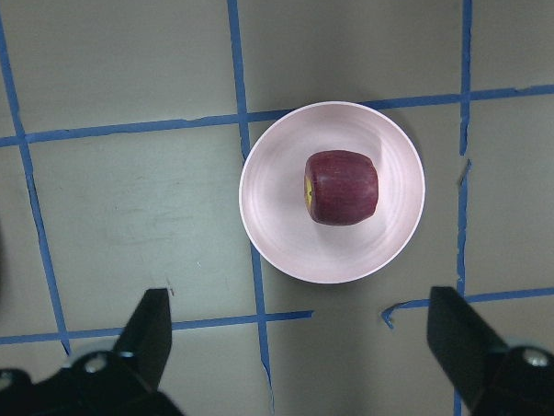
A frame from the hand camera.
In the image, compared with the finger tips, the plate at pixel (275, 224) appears higher.
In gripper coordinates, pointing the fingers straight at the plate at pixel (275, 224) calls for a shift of 1.0 cm to the left and 6.2 cm down.
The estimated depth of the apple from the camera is 39.8 cm.
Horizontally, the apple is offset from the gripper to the right.
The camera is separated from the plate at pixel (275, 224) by 48.4 cm.
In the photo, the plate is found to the left of the gripper.
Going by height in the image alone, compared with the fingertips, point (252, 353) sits lower.
